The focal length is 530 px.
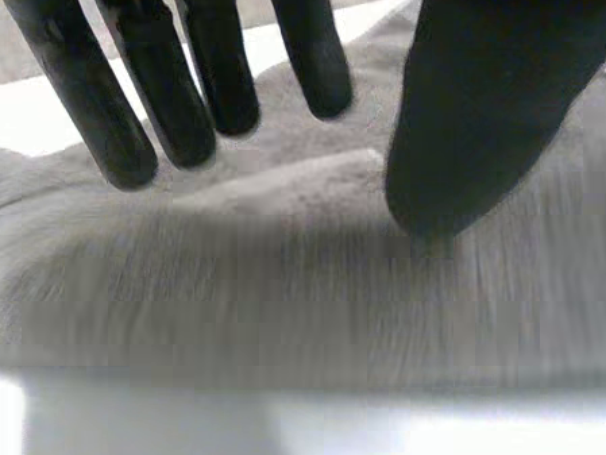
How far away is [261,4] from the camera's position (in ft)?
2.38

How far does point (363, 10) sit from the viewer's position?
76.1cm

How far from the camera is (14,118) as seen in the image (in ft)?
1.81

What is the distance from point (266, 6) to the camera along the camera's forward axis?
0.73 meters
